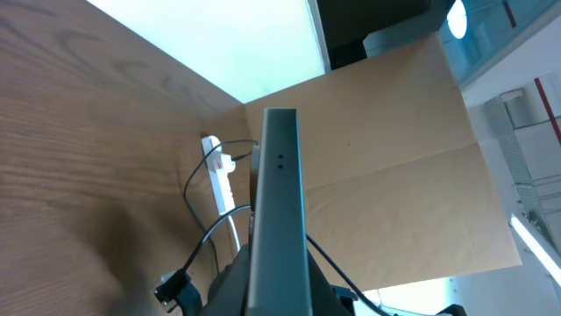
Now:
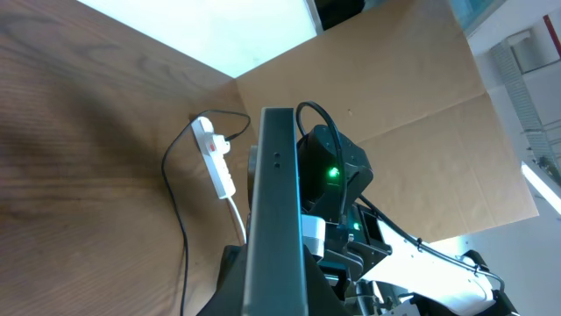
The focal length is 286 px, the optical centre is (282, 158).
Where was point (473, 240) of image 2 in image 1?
[461, 289]
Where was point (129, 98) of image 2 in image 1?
[152, 112]
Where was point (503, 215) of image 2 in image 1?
[488, 261]
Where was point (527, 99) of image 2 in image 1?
[518, 154]
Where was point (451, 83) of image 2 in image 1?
[445, 131]
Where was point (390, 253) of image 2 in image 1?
moved
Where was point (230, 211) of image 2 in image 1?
[228, 230]
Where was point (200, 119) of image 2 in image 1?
[210, 138]
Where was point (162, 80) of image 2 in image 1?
[181, 99]
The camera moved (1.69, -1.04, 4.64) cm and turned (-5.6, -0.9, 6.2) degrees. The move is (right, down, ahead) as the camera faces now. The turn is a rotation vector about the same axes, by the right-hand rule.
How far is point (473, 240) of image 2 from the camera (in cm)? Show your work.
Match in image 1: (461, 289)
Lens distortion: small
With the camera's turn undone = (461, 289) rotated by (5.6, 0.9, -6.2) degrees = (472, 238)
Disparity in y = 238 − 240 = -2 px, too small to triangulate
Depth ≈ 345.3 cm
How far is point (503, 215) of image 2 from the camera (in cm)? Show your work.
Match in image 1: (488, 261)
Lens distortion: small
With the camera's turn undone = (488, 261) rotated by (5.6, 0.9, -6.2) degrees = (498, 209)
Disparity in y = 209 − 215 = -6 px, too small to triangulate
Depth ≈ 89.6 cm
